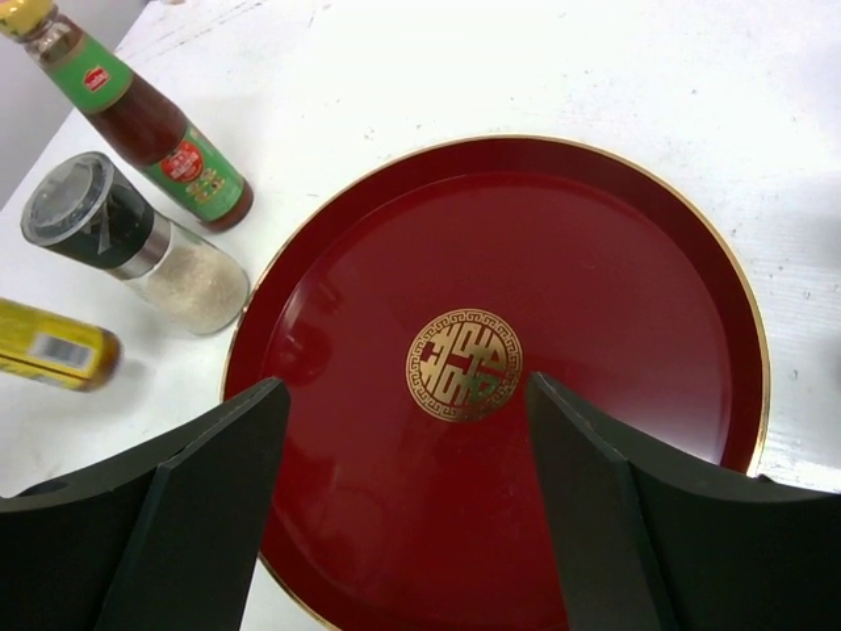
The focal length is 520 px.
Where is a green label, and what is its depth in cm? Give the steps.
Position in the image: (197, 176)
Edges: (172, 152), (229, 209)
Size in pixels = sqrt((229 - 172)^2 + (209 - 152)^2) = 81 px
Physical size: about 6.0 cm
Distance = focal length * physical size / size in pixels = 520 * 6.0 / 81 = 38.5 cm
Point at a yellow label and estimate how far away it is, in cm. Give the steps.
Position in the image: (45, 347)
Edges: (36, 379), (55, 314)
Size in pixels = sqrt((55 - 36)^2 + (379 - 314)^2) = 68 px
Physical size: about 4.0 cm
Distance = focal length * physical size / size in pixels = 520 * 4.0 / 68 = 30.6 cm
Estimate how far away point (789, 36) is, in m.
0.333
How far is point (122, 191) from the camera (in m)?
0.287
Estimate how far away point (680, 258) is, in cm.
29.0
